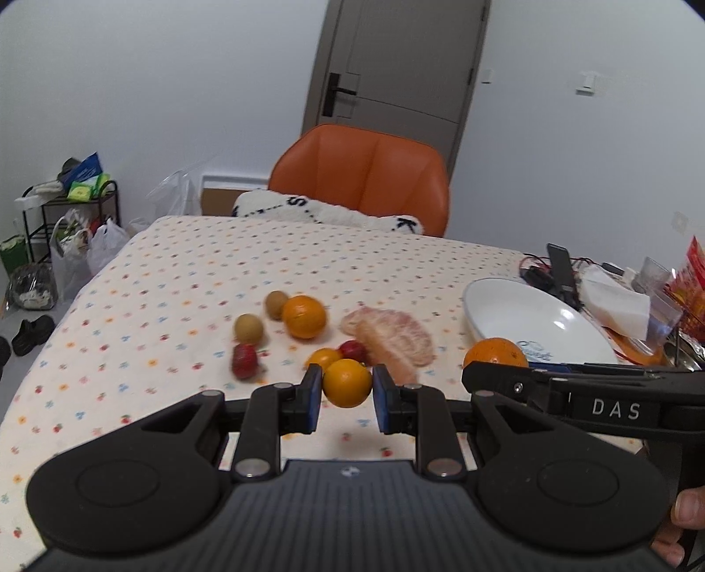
Operator: So how far away from us is pixel (255,379) in this picture? Tell me briefly.
Robot: Somewhere near 23.4 cm.
Operator: Range to pixel (517,86)? Tell me briefly.
Robot: Depth: 117.3 cm.
Operator: Quick one: depth of pixel (327,277)? Tell me briefly.
Robot: Around 38.9 cm.
Operator: Is pixel (470,104) or pixel (602,136) the nearer one? Tell me briefly.
Robot: It's pixel (602,136).
Operator: For this image, is the camera closer to pixel (558,221) or not, when compared with pixel (141,126)?
Robot: yes
Operator: How much is the distance from pixel (470,104) to pixel (517,86)? Tell me briefly.
Robot: Straight line: 40.8 cm.
